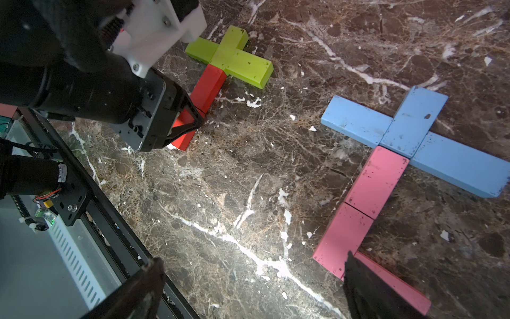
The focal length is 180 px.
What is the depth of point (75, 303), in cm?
28.8
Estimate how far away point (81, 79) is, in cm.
12.3
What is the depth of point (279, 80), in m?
0.24
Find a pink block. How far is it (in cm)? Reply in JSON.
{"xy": [385, 166], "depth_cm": 16.9}
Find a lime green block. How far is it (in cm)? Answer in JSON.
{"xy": [200, 49], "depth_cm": 27.3}
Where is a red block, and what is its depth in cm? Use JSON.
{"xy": [206, 90], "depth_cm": 25.5}
